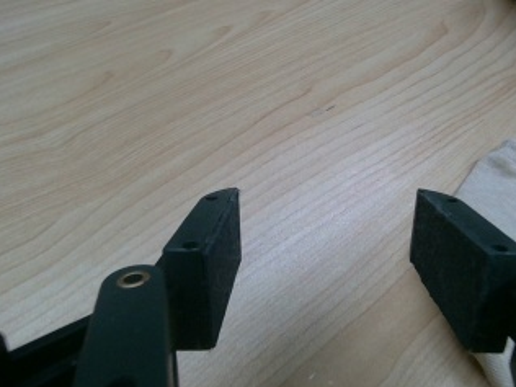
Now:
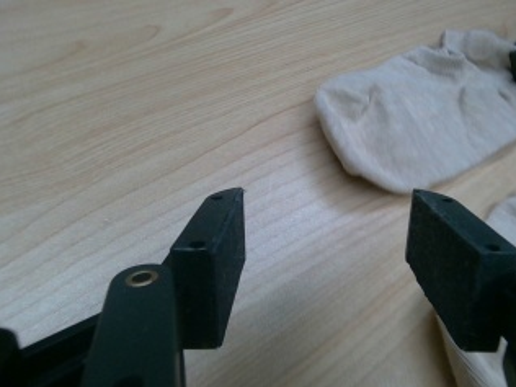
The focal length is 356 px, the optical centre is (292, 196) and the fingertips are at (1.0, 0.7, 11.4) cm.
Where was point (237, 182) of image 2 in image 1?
[249, 167]
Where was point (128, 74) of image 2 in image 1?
[150, 92]
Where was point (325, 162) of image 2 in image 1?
[323, 143]
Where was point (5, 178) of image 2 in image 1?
[65, 185]
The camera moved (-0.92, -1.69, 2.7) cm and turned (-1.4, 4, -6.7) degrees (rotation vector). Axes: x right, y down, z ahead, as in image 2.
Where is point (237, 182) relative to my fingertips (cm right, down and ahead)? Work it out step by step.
In image 1: (249, 167)
Lens distortion: small
Without the rotation = (249, 167) rotated by (1.4, -4, 6.7) degrees = (228, 152)
Disparity in y = 152 − 182 = -30 px
Pixels from centre = 152 − 196 = -44 px
Depth = (focal length × move down − pixels from centre × move ahead) ÷ disparity = (356 × (-1.69) − (-44) × 2.7) ÷ (-30) = (-601.64 − (-118.8)) ÷ (-30) = -482.84 ÷ (-30) = 16.1 cm
Right of the camera = (x − centre x) × depth ÷ focal length = (237 − 292) × 16.1 ÷ 356 = -2.5 cm
Down from the camera = (y − centre y) × depth ÷ focal length = (182 − 196) × 16.1 ÷ 356 = -0.6 cm
Offset = (right, down, depth) − fingertips = (-2.5, -0.6, 16.1) − (1.0, 0.7, 11.4) = (-3.5, -1.3, 4.7) cm
Between the fingers? no
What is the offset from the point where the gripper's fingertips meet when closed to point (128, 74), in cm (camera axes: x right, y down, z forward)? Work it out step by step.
In image 1: (150, 92)
Lens distortion: small
Without the rotation = (150, 92) rotated by (1.4, -4, 6.7) degrees = (133, 61)
Disparity in y = 61 − 74 = -13 px
Pixels from centre = 61 − 196 = -135 px
Depth = (focal length × move down − pixels from centre × move ahead) ÷ disparity = (356 × (-1.69) − (-135) × 2.7) ÷ (-13) = (-601.64 − (-364.5)) ÷ (-13) = -237.14 ÷ (-13) = 18.2 cm
Right of the camera = (x − centre x) × depth ÷ focal length = (128 − 292) × 18.2 ÷ 356 = -8.4 cm
Down from the camera = (y − centre y) × depth ÷ focal length = (74 − 196) × 18.2 ÷ 356 = -6.2 cm
Offset = (right, down, depth) − fingertips = (-8.4, -6.2, 18.2) − (1.0, 0.7, 11.4) = (-9.4, -6.9, 6.8) cm
Between the fingers? no
